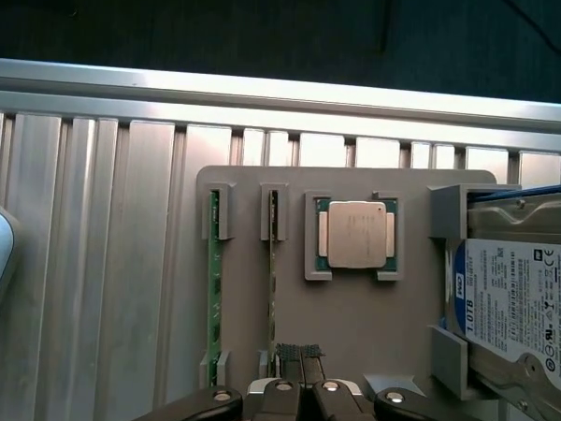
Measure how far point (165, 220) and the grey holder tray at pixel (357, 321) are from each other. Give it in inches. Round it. 6 inches
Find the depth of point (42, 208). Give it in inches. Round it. 10 inches
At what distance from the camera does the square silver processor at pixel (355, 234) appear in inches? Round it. 9 inches
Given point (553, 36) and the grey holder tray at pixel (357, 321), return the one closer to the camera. The grey holder tray at pixel (357, 321)
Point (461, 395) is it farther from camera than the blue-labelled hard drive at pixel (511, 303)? Yep
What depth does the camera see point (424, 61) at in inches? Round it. 45 inches
